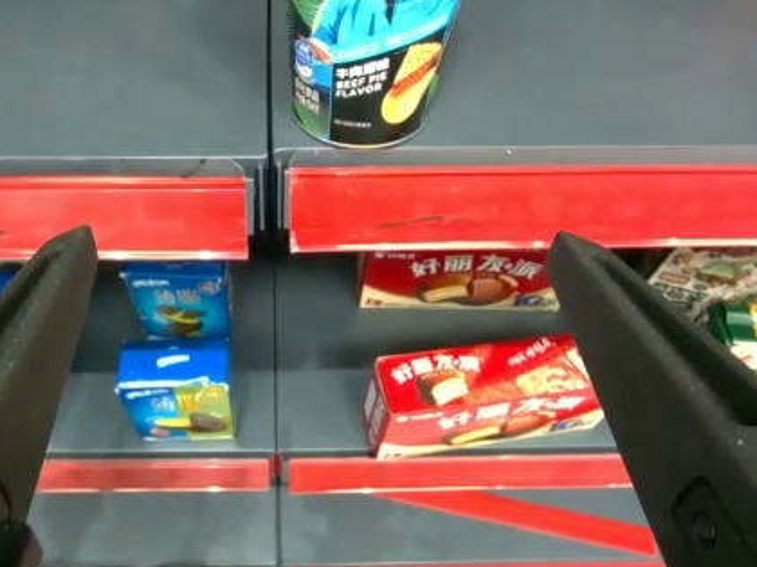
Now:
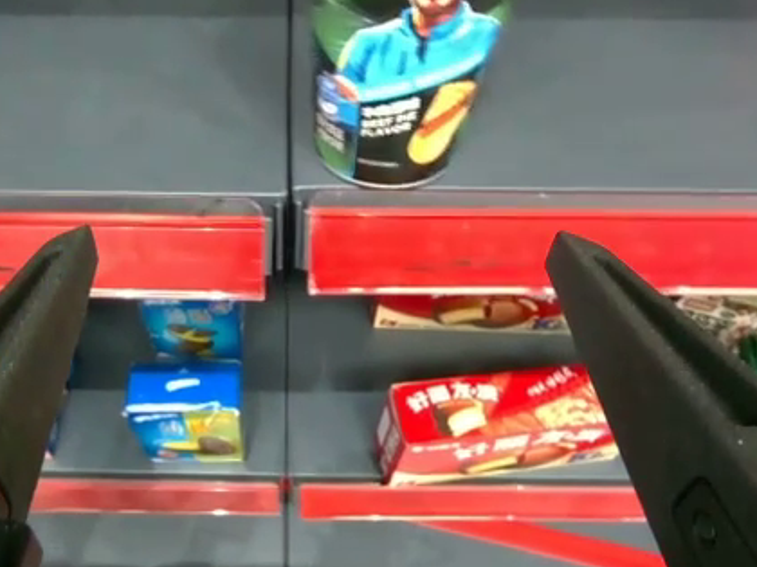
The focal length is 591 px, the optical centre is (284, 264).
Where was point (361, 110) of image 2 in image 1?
[335, 72]
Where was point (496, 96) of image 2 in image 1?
[462, 57]
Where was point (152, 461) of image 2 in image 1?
[145, 440]
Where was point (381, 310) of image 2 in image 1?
[366, 290]
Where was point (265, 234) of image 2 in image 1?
[248, 194]
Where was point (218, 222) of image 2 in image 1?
[203, 183]
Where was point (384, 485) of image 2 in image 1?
[373, 457]
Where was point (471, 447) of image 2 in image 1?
[454, 416]
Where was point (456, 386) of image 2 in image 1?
[439, 357]
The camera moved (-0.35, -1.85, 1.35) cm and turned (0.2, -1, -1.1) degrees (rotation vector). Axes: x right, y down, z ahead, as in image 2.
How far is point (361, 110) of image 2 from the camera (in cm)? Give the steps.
Same point in image 1: (335, 72)
Lens distortion: small
With the camera's turn undone = (335, 72) rotated by (-0.2, 1, 1.1) degrees = (349, 75)
Shift in y = 75 - 110 = -35 px
Pixels from centre = 75 - 264 = -189 px
Depth = (focal length · move down - pixels from centre · move ahead) / shift = (591 · (-1.85) - (-189) · 1.35) / (-35) = (-1093.35 - (-255.15)) / (-35) = -838.2 / (-35) = 23.9 cm
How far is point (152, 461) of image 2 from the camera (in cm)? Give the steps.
Same point in image 1: (145, 440)
Lens distortion: small
With the camera's turn undone = (145, 440) rotated by (-0.2, 1, 1.1) degrees = (152, 439)
Shift in y = 439 - 461 = -22 px
Pixels from centre = 439 - 264 = 175 px
Depth = (focal length · move down - pixels from centre · move ahead) / shift = (591 · (-1.85) - 175 · 1.35) / (-22) = (-1093.35 - 236.25) / (-22) = -1329.6 / (-22) = 60.4 cm
